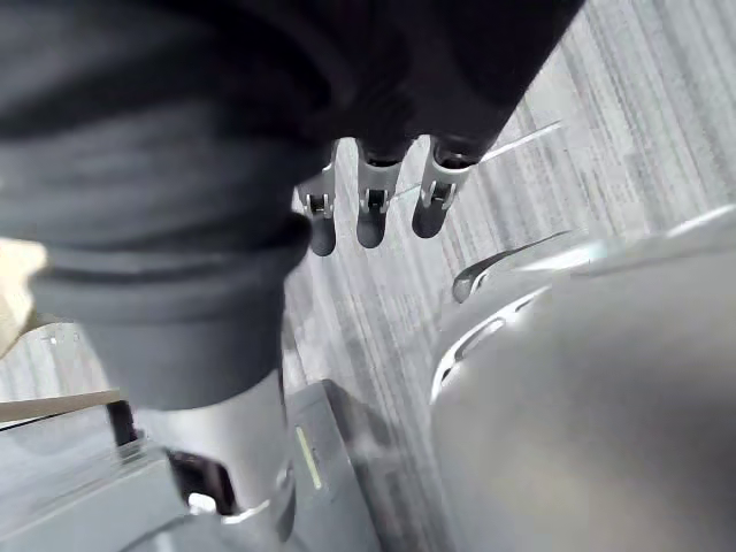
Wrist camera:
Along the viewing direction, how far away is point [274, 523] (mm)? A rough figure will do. It's roughly 77 millimeters from the lens.
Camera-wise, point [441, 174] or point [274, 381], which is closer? Point [274, 381], I think.
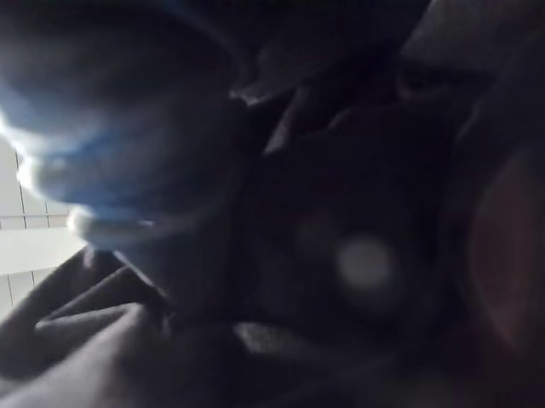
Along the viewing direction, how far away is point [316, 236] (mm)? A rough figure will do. It's roughly 68 millimeters from the lens.
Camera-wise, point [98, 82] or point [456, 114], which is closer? Point [98, 82], I think.
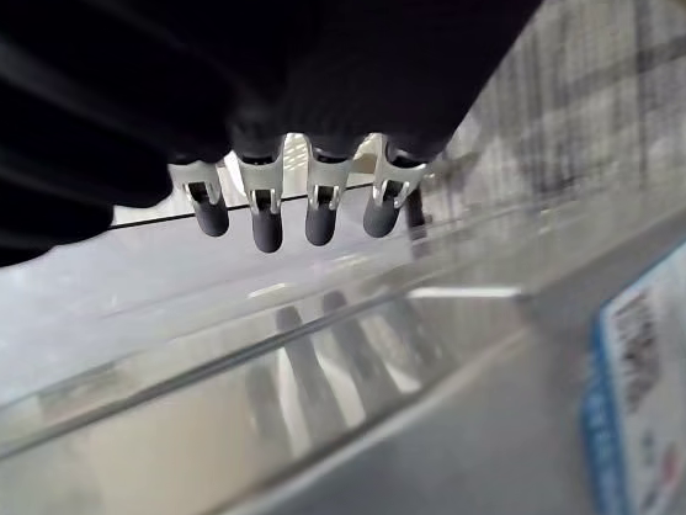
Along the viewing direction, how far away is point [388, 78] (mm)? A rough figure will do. It's roughly 74 millimeters from the lens.
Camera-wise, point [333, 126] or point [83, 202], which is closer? Point [83, 202], I think.
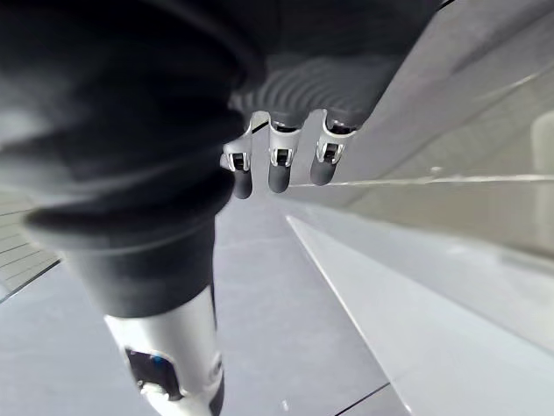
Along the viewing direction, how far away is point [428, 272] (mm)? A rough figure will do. It's roughly 173 millimeters from the lens.
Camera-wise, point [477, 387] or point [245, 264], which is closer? Point [477, 387], I think.
